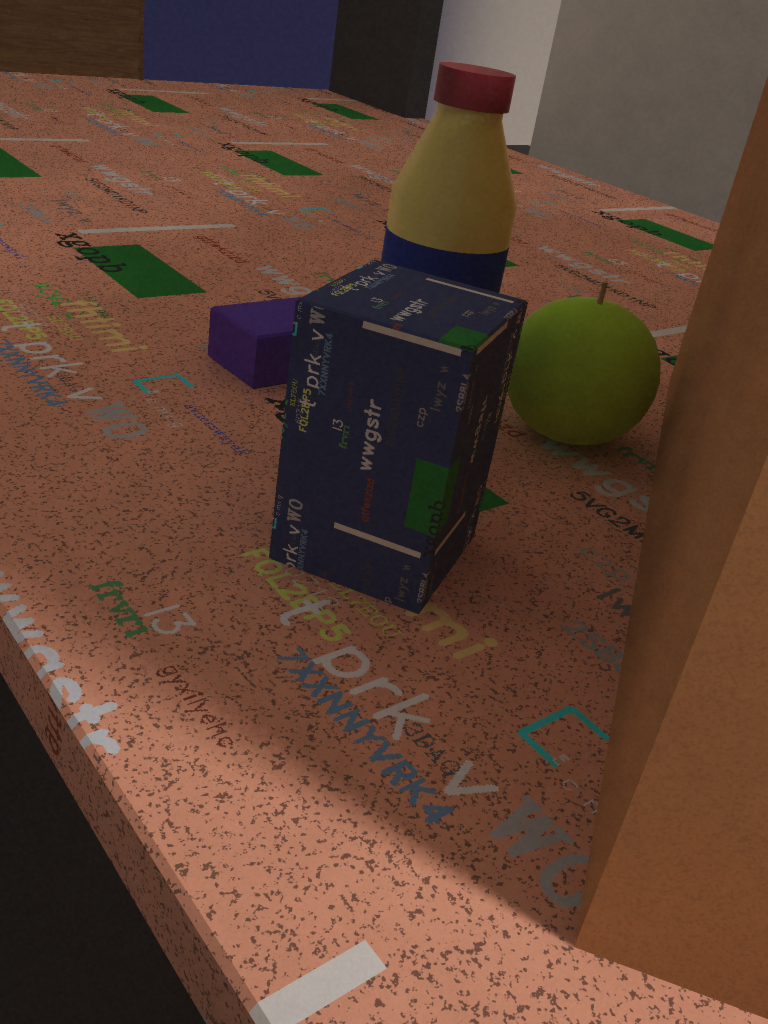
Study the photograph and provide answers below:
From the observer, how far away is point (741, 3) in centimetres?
420.6

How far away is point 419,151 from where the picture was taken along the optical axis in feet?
1.246

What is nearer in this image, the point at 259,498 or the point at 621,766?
the point at 621,766

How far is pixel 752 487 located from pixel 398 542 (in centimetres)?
16.5

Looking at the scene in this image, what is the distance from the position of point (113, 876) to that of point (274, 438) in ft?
2.851

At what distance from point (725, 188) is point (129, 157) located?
163.73 inches

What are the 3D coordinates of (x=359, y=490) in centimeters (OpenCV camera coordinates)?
(-0.8, -0.7, 31.8)

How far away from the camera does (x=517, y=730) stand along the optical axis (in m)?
0.288

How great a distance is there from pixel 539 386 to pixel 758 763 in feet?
0.882

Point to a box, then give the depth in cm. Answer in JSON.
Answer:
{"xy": [390, 428], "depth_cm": 30.3}

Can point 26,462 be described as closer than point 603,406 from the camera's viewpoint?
Yes

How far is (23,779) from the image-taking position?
48.03 inches

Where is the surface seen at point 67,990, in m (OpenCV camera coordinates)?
(-0.326, 0.493, 0.995)

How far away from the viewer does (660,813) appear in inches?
7.92

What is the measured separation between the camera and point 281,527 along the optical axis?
0.337 m

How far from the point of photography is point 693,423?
1.049 feet

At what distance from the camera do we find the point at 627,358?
0.427 m

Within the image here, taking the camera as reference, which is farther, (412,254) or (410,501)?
(412,254)
